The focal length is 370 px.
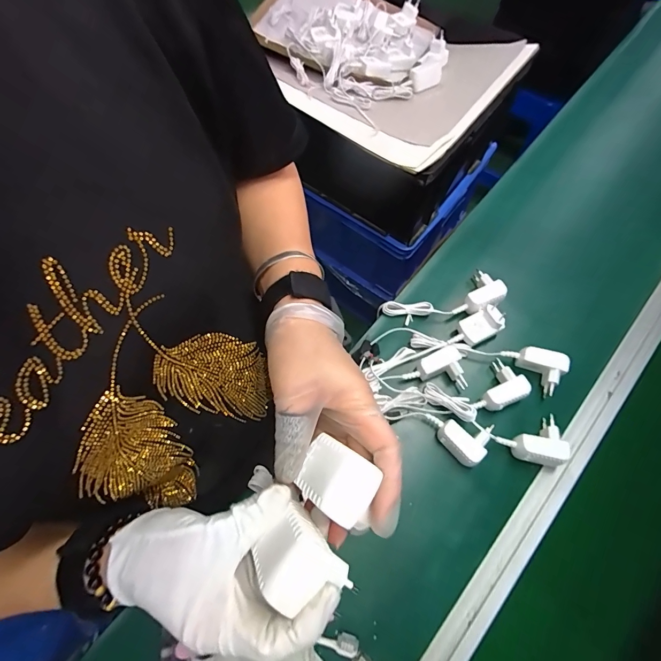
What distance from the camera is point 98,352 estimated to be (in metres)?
0.189

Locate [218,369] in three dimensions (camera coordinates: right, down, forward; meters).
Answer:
(-0.079, 0.028, 0.262)

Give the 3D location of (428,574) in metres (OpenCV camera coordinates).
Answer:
(0.120, 0.298, 0.453)

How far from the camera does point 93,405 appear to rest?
19.3 cm

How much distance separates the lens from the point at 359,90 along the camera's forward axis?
0.741m

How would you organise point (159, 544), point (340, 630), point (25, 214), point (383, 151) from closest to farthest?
1. point (25, 214)
2. point (159, 544)
3. point (340, 630)
4. point (383, 151)

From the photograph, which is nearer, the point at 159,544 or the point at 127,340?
the point at 127,340

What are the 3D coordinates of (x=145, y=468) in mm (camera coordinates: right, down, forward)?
(-132, 99, 264)

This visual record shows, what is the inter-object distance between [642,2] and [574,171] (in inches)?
38.44

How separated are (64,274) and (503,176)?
2.480 ft

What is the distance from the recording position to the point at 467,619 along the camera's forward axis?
43.9 centimetres

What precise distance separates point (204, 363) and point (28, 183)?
0.445 ft

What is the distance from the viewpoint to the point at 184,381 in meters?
0.252

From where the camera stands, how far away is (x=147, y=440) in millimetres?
255

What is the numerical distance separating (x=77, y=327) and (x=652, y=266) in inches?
31.11

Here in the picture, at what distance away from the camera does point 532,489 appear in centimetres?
48.3

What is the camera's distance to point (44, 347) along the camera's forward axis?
0.173 m

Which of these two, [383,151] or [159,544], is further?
[383,151]

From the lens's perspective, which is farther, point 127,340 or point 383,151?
point 383,151

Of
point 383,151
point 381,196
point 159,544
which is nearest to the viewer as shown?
point 159,544

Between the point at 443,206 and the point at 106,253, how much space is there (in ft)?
2.776

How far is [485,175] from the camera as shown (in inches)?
63.00

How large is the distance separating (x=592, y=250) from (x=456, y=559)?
0.569 metres
